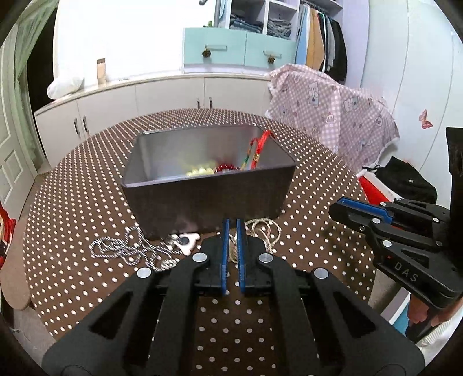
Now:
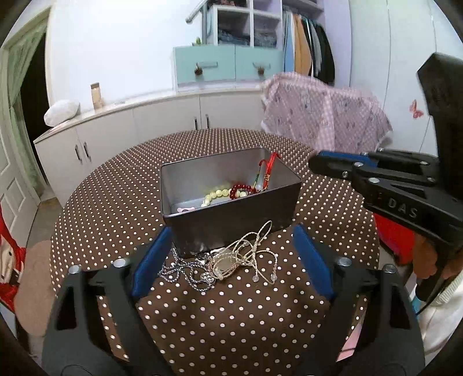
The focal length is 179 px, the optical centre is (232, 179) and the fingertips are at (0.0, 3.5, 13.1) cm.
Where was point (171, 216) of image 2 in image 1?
[132, 186]
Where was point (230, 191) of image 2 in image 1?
[215, 170]
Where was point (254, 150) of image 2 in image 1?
[247, 127]
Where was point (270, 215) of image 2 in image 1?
[256, 201]
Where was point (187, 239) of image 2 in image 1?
[153, 218]
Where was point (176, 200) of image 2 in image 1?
[153, 175]
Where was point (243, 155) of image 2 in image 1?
[233, 132]
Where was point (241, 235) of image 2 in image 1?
[219, 220]
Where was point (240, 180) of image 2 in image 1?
[228, 160]
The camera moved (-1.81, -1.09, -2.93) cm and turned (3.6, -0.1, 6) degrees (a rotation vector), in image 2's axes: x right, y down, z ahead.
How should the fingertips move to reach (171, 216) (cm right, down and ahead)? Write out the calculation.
Match in image 1: (132, 186)
Lens distortion: too large to triangulate
Estimated depth ≈ 13.6 cm
Right of the camera ≈ -4.9 cm
Down from the camera ≈ 3.0 cm
From the fingertips = (right, down, depth) - fingertips = (-4.9, 3.0, 13.6) - (0.0, 3.5, 13.1) = (-4.9, -0.5, 0.5) cm
Between the fingers? maybe
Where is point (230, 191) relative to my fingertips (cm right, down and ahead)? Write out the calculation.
Match in image 1: (215, 170)
Lens distortion: small
Corrected for the turn = (215, 170) rotated by (-3.6, 0.1, -6) degrees = (215, 183)
Parallax in x = 215 - 230 = -15 px
Pixels from centre = 215 - 232 = -17 px
Depth = (focal length · move right - pixels from centre · move ahead) / parallax = (179 · (-1.81) - (-17) · (-2.93)) / (-15) = (-323.99 - 49.81) / (-15) = -373.8 / (-15) = 24.9 cm
Right of the camera = (x - centre x) · depth / focal length = (230 - 232) · 24.9 / 179 = -0.3 cm
Down from the camera = (y - centre y) · depth / focal length = (191 - 179) · 24.9 / 179 = 1.7 cm
From the fingertips = (right, down, depth) - fingertips = (-0.3, 1.7, 24.9) - (0.0, 3.5, 13.1) = (-0.3, -1.8, 11.8) cm
Between the fingers? no
